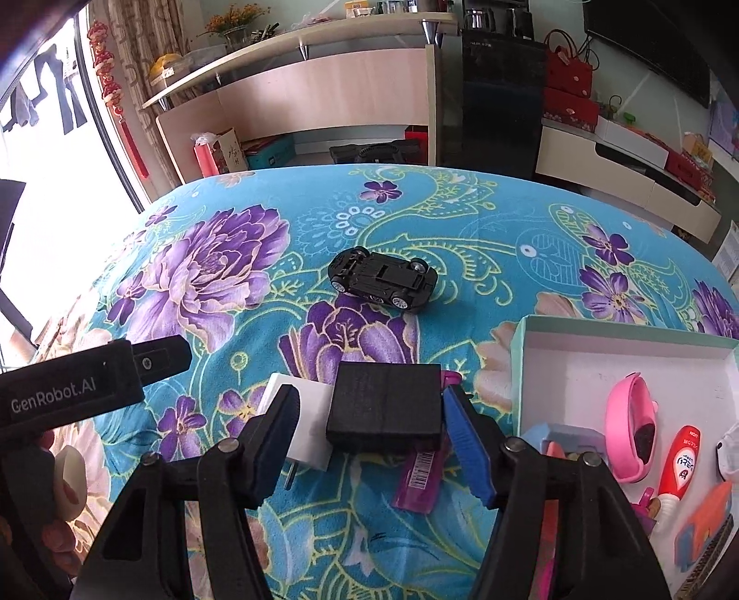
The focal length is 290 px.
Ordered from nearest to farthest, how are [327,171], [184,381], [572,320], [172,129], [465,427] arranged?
[465,427]
[572,320]
[184,381]
[327,171]
[172,129]

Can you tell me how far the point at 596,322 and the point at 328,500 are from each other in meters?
0.181

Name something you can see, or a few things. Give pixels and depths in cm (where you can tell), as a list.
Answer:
- purple lighter (418,481): 11.6 cm
- red-and-white tube (679,468)
- pink wristband (626,415)
- black charger (384,401): 11.7 cm
- white charger (310,425): 12.6 cm

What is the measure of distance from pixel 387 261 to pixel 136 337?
236mm

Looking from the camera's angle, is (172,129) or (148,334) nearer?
(148,334)

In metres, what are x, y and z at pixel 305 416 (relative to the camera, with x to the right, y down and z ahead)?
(-0.031, 0.048, 0.129)

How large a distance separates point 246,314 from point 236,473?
15.2 cm

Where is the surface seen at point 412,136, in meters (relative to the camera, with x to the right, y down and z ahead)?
(0.209, -0.860, 1.136)

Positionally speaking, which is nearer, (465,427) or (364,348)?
(465,427)

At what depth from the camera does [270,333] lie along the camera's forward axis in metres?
0.188

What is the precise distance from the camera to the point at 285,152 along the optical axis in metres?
1.420

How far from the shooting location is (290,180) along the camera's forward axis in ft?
1.080

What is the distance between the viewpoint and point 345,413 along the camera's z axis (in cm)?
11.5

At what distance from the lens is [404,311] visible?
0.190 meters

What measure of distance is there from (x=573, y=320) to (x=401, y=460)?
0.412 ft

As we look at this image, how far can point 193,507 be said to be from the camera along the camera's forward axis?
0.113 m

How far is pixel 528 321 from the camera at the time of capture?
0.461 ft

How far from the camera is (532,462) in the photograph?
62 mm
